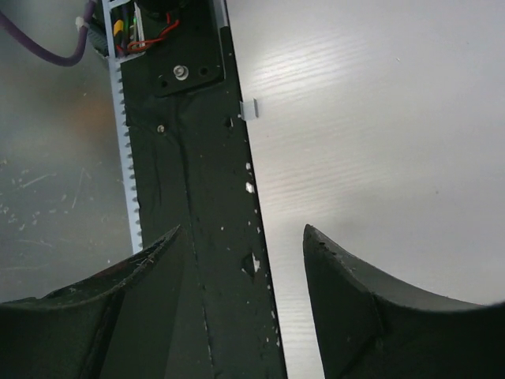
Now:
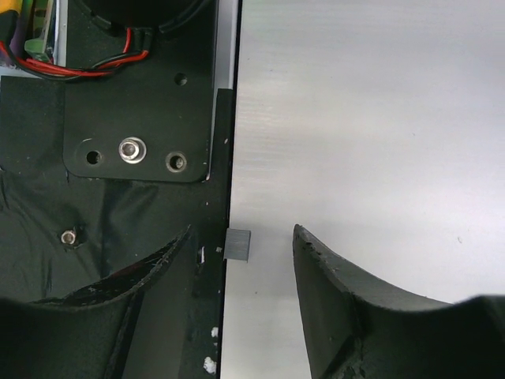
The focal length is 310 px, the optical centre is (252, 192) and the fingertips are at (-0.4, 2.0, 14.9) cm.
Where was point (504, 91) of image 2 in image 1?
out of view
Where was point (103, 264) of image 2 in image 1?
[180, 140]
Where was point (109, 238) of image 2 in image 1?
[180, 126]
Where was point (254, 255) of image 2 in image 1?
[261, 114]
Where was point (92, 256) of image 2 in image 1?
[174, 137]
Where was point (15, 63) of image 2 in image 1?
[124, 53]
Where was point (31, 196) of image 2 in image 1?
[141, 115]
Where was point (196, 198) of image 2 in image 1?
[220, 90]
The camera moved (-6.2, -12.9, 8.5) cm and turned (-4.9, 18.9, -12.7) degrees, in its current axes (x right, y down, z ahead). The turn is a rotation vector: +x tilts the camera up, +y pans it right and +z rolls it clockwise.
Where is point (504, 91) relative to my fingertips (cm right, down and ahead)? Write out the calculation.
Match in image 1: out of view, so can't triangulate
Depth: about 16.5 cm
Right of the camera: about 13.6 cm
Down from the camera: about -5.4 cm
From the fingertips = (right, down, depth) - fingertips = (13.6, -5.4, 16.5) - (-0.4, 2.0, 14.9) = (14.0, -7.4, 1.6) cm
Is that point where the fingertips would close? no
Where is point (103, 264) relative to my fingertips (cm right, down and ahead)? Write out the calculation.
Match in image 1: (180, 140)
Lens distortion: small
Corrected for the turn = (180, 140) rotated by (4.9, -18.9, 12.7) degrees = (76, 73)
Shift in y = 73 - 264 = -191 px
Pixels from centre = 73 - 192 = -119 px
Depth = (focal length * move down - pixels from centre * move ahead) / shift = (310 * (-12.9) - (-119) * 8.5) / (-191) = (-3999 - (-1011.5)) / (-191) = -2987.5 / (-191) = 15.6 cm
Right of the camera = (x - centre x) * depth / focal length = (103 - 252) * 15.6 / 310 = -7.5 cm
Down from the camera = (y - centre y) * depth / focal length = (264 - 192) * 15.6 / 310 = 3.6 cm
From the fingertips = (right, down, depth) - fingertips = (-7.5, 3.6, 15.6) - (-0.4, 2.0, 14.9) = (-7.1, 1.6, 0.7) cm
Is that point where the fingertips would close? no
